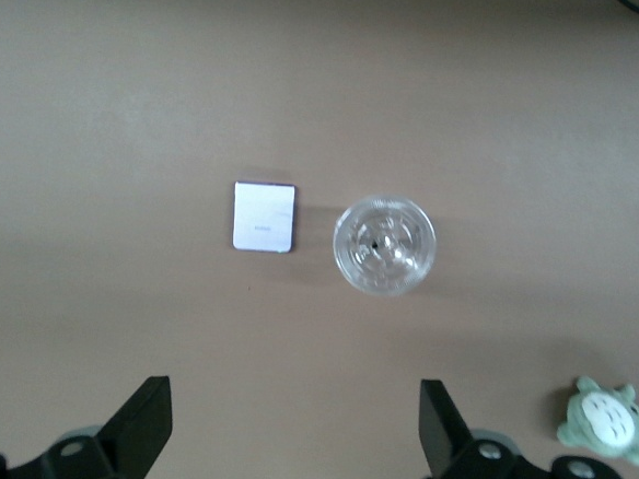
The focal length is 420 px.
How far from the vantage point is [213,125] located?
21.31 inches

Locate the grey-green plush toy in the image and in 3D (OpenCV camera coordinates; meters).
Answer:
(603, 420), at (0.344, 0.219, 0.503)

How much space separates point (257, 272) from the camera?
564 mm

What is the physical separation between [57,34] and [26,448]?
1.876 feet

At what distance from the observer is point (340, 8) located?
516 mm

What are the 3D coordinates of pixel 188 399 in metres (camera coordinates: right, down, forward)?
(-0.182, 0.223, 0.592)

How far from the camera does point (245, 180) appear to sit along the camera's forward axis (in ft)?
1.80

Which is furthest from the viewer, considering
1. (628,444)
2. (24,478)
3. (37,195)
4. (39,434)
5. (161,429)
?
(39,434)

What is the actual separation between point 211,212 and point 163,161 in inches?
3.56

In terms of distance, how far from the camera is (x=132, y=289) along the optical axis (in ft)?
1.88

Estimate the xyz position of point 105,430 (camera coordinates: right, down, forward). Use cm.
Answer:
(-5.9, 5.2, 11.7)

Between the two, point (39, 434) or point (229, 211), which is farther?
point (39, 434)

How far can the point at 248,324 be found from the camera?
0.57 metres

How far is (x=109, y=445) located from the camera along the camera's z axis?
0.11m

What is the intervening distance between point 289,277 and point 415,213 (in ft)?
0.72

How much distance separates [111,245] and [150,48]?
26.0 centimetres

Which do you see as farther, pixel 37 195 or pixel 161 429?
pixel 37 195

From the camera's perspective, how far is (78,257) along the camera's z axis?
572 mm
